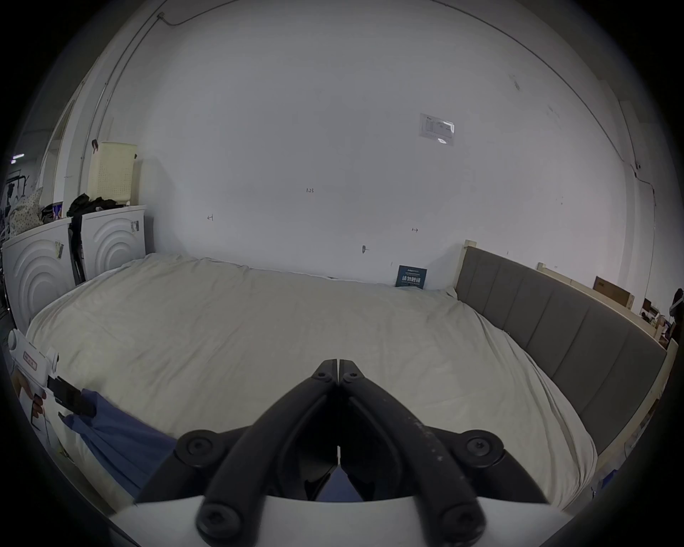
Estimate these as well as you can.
How much distance separates the camera from point (234, 319), in centimetres?

56.4

Which would the camera see as farther away: point (198, 189) or point (319, 360)?

point (198, 189)

How far back from point (378, 316) is point (382, 236) along the optical axis, in centimetres?

36.9

Which sits in front relative to the camera, point (388, 102) or point (350, 336)?

point (350, 336)

